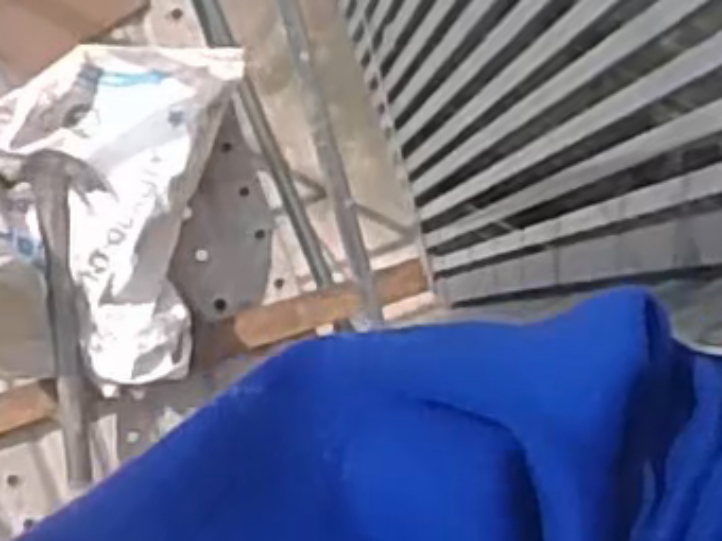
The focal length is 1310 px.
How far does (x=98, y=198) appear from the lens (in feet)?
4.375

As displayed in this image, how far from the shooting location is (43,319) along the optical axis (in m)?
1.326

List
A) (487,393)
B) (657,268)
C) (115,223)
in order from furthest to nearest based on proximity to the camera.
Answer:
1. (657,268)
2. (115,223)
3. (487,393)

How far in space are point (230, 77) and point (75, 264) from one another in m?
0.250

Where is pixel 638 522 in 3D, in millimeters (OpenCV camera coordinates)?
(49, 45, 232)

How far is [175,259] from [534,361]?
116.9cm

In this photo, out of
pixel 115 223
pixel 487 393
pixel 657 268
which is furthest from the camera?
pixel 657 268

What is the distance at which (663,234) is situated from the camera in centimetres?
272.5

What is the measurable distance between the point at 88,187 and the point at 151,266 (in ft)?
0.337

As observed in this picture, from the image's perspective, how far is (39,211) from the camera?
1.339m

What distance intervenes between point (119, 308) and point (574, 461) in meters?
1.121

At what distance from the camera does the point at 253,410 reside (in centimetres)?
23.7

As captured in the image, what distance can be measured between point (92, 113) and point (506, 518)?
4.008 feet

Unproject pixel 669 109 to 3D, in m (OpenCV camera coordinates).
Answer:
(0.614, -0.321, 2.606)

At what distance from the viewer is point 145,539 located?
219 millimetres

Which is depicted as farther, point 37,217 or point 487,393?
point 37,217

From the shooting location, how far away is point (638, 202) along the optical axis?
289.8 centimetres

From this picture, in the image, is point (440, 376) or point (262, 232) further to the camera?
point (262, 232)

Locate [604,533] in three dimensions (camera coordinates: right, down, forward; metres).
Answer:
(0.042, 0.046, 0.227)

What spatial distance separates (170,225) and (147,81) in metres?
0.161

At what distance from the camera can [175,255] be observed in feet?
4.541

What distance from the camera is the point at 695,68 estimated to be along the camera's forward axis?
2.391 meters

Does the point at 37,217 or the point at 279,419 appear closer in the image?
the point at 279,419
